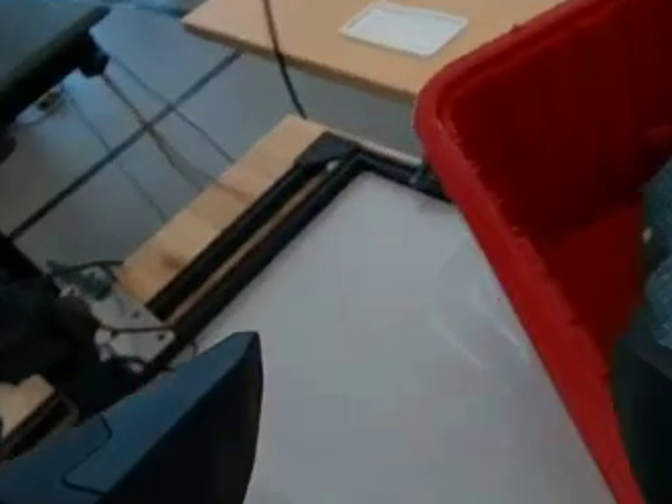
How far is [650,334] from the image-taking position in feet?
1.372

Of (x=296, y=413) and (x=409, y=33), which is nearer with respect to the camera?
(x=296, y=413)

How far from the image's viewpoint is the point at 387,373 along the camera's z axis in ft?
1.859

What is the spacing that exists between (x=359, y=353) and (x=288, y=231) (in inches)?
7.31

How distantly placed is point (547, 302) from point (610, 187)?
27.3 cm

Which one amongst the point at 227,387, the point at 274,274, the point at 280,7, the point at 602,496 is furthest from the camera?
the point at 280,7

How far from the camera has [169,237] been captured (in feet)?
2.594

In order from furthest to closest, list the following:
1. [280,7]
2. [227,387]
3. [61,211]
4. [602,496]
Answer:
[61,211] → [280,7] → [602,496] → [227,387]

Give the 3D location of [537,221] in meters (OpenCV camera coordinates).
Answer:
(0.168, -0.025, 0.536)

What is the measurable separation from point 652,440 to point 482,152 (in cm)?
40.1

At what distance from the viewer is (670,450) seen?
0.280 ft

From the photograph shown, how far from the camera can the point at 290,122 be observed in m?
0.868

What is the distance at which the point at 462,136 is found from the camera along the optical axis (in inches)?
17.95

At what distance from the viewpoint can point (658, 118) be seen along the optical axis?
1.621 ft

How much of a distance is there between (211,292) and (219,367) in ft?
2.034

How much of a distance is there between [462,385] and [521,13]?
50.1cm

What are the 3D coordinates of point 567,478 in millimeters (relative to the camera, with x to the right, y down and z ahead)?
(164, 160, 456)

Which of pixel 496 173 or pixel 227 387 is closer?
pixel 227 387

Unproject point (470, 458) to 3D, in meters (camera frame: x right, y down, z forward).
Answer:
(0.102, 0.156, 0.491)

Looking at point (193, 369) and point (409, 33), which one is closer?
point (193, 369)

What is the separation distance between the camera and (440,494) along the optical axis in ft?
1.579

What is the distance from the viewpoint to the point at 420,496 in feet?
1.592

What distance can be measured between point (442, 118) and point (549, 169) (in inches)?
4.87
